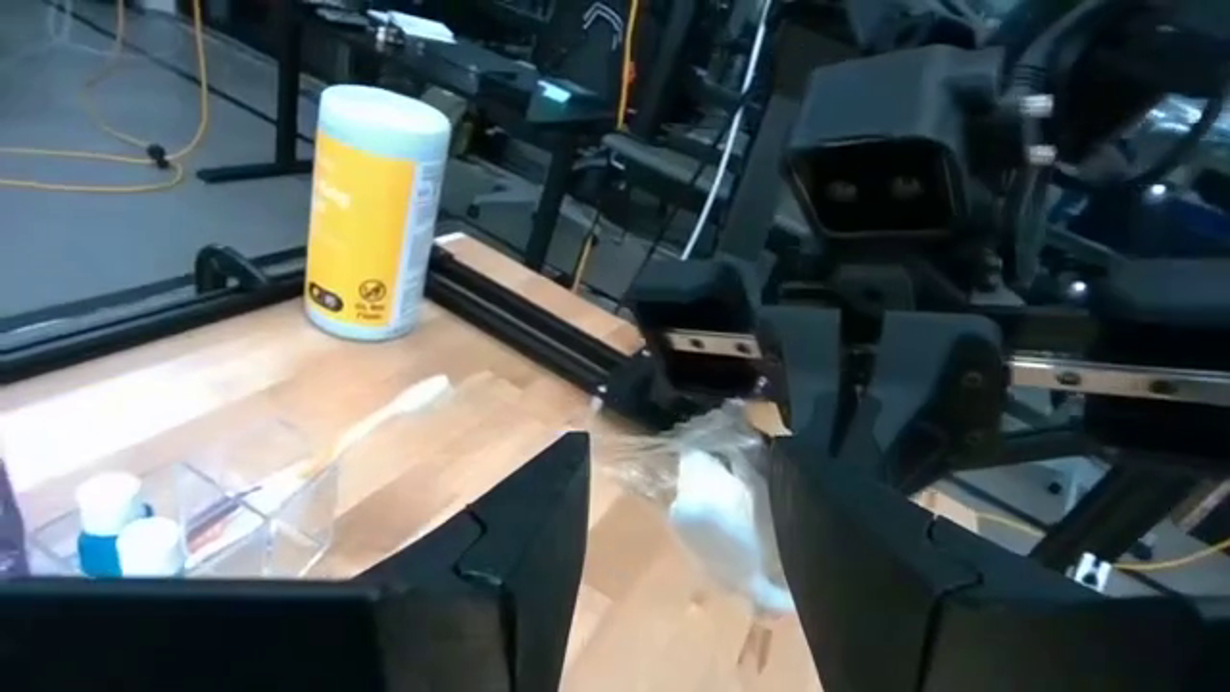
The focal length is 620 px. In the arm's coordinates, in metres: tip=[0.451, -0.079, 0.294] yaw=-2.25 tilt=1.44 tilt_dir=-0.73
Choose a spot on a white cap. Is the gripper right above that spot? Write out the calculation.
White cap: pixel (150, 537)
Where the gripper would land: below the picture
Error right in the picture ≈ -0.161 m
Error up in the picture ≈ 0.122 m
Picture right, in the arm's axes = (cos(yaw), sin(yaw)) = (cos(-2.25), sin(-2.25)) = (-0.628, -0.778)
Picture up, in the arm's axes = (-sin(yaw), cos(yaw)) = (0.778, -0.628)
Move = error right * picture right + error up * picture up = -0.161 * (-0.628, -0.778) + 0.122 * (0.778, -0.628) = (0.196, 0.049) m
Goal = tip + move = (0.451, -0.079) + (0.196, 0.049) = (0.647, -0.030) m
Distance to move = sqrt(0.196^2 + 0.049^2) = 0.202 m
Lined up (within 0.02 m)? 0.202 >= 0.02, so no
